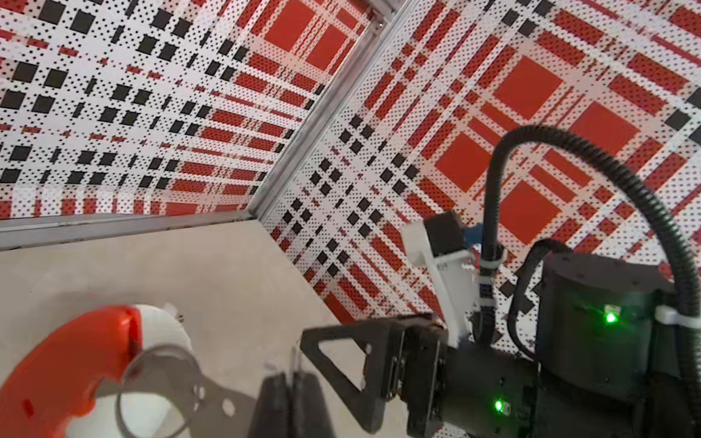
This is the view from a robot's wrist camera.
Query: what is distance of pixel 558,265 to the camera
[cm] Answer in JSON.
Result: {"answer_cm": 28}
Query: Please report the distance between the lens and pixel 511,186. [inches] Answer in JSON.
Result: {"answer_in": 27}
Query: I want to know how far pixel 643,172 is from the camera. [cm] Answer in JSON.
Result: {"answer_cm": 63}
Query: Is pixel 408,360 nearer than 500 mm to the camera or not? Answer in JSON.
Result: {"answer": true}
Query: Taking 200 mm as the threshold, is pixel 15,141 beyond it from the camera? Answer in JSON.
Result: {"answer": true}
